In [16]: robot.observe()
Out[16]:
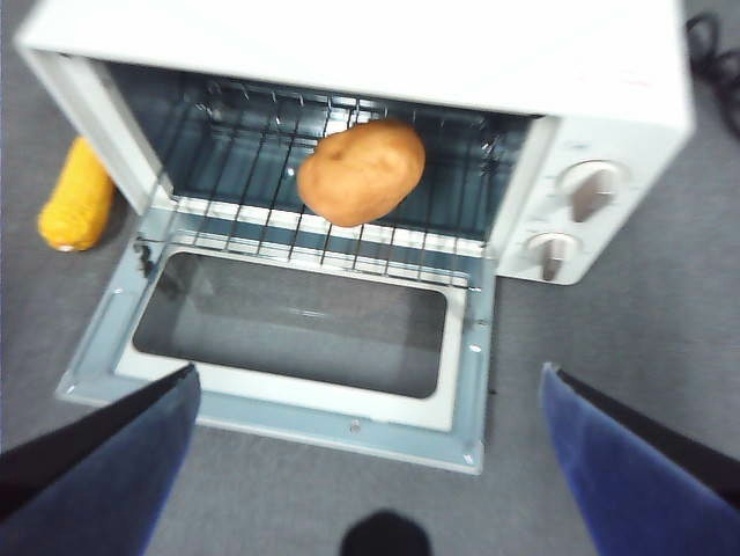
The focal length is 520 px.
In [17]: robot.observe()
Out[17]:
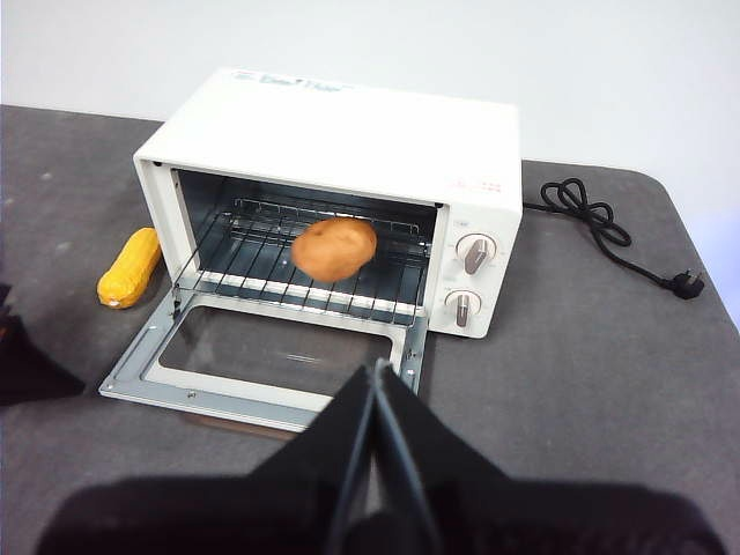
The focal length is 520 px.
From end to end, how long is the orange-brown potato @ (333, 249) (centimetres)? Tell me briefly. About 8.8 cm, I think.
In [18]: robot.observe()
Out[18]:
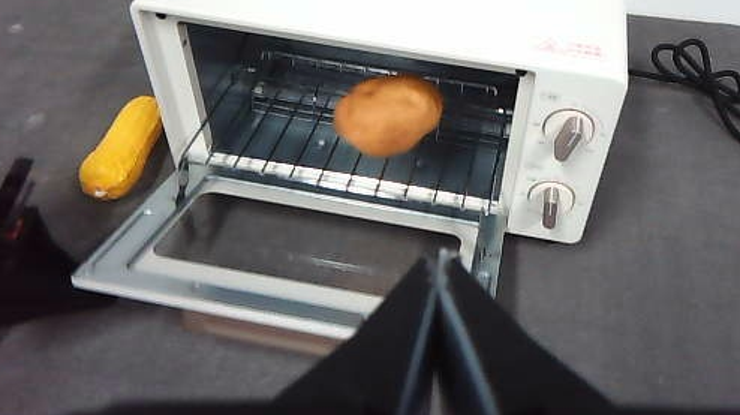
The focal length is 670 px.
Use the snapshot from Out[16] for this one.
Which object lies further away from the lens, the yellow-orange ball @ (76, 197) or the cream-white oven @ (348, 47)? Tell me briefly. The yellow-orange ball, by depth.
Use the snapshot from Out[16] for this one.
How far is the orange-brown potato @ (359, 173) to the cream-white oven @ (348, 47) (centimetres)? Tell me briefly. Somewhere around 7.7 cm.
